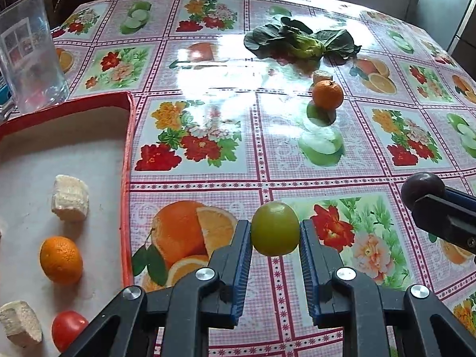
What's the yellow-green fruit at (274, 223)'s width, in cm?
2
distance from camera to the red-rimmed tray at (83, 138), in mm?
188
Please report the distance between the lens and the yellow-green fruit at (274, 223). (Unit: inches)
4
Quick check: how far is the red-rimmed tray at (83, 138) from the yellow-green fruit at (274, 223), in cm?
21
